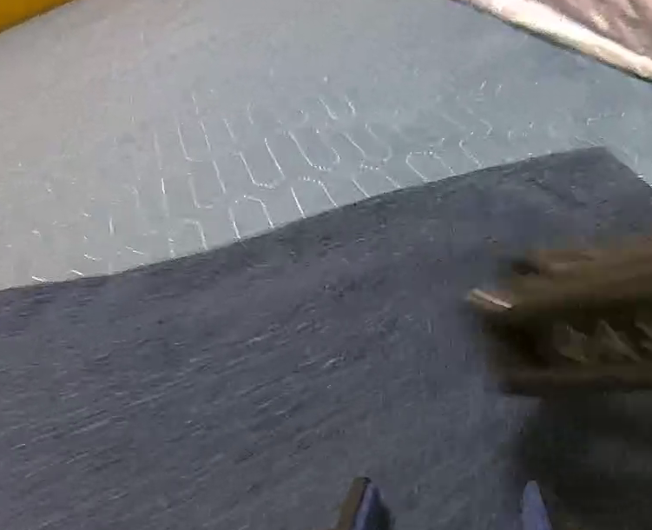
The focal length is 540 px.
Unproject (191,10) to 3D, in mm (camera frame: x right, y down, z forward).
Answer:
(-224, -393, 748)

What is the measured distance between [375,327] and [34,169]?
374 mm

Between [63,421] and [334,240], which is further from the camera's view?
[334,240]

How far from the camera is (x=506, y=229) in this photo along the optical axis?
18.1 cm

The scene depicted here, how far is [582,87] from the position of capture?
402 mm

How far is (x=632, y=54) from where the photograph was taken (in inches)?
17.06

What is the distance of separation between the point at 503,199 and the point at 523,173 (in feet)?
0.059

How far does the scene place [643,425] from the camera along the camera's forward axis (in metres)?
0.128

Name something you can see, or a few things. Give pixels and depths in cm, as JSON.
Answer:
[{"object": "dark blue denim pants", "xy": [214, 400], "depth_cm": 15.3}, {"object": "lighter blue quilted bed", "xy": [196, 139], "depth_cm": 38.1}]

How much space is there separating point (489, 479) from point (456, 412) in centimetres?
2.2

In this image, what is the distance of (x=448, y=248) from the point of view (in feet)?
0.587

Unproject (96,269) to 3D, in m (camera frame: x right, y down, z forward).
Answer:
(-0.129, -0.002, 0.281)

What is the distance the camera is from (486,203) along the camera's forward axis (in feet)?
0.621

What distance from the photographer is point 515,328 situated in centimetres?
9.3

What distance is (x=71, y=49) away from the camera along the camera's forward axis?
73.2 centimetres

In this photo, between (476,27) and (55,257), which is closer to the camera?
(55,257)

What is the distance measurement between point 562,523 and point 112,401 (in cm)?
13.2

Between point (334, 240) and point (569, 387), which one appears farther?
point (334, 240)
